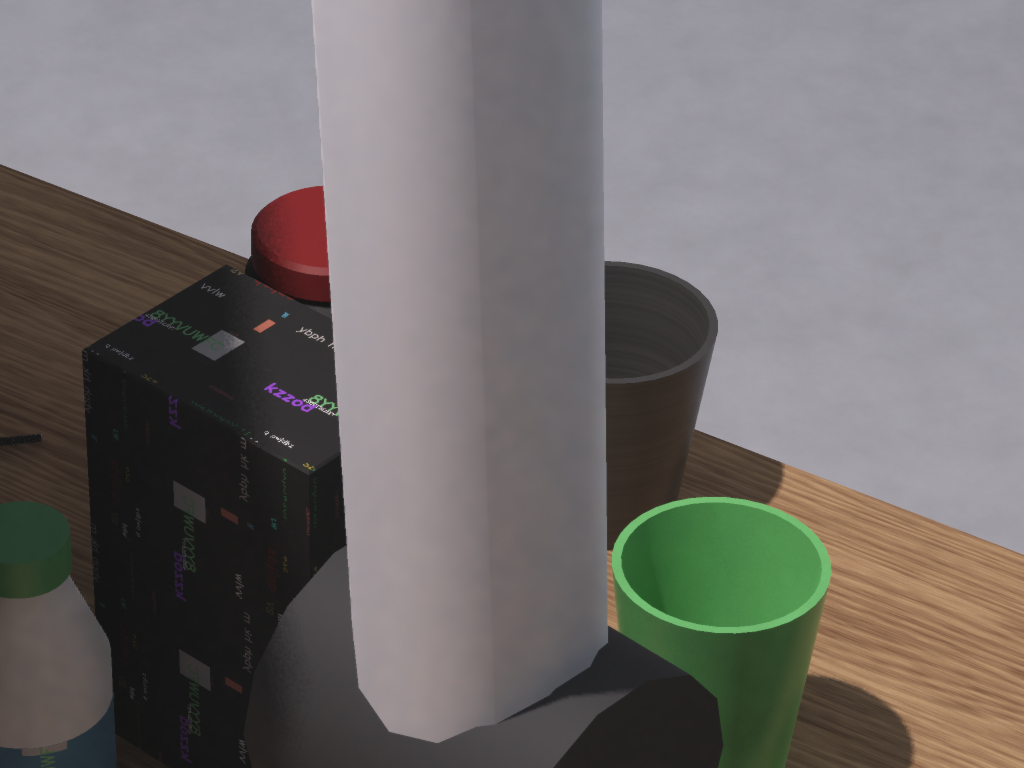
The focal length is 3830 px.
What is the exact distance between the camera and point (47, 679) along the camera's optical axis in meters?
1.130

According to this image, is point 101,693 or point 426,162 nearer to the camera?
point 426,162

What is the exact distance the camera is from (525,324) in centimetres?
97.0

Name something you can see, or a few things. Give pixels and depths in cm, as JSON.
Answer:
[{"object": "bolt", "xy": [21, 439], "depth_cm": 141.1}]

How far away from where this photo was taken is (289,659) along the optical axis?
3.572 ft

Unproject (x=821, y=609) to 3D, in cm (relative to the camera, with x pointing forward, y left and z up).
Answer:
(121.5, -9.8, -7.2)

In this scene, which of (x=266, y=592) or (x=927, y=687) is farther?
(x=927, y=687)

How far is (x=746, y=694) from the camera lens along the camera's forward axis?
1.211 meters

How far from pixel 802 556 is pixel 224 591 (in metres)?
0.187

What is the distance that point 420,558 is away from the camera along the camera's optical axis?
101.7 centimetres

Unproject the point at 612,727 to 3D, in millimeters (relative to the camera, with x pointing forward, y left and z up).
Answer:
(1053, -28, -94)

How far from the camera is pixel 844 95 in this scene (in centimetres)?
302.8

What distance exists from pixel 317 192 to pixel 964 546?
0.872 feet

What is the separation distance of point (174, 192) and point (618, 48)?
0.409 meters

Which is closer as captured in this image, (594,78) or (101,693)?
(594,78)

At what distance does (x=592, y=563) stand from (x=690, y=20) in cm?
210.9

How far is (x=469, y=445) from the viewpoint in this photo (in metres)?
0.990

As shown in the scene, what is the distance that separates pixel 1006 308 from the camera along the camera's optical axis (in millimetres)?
2791
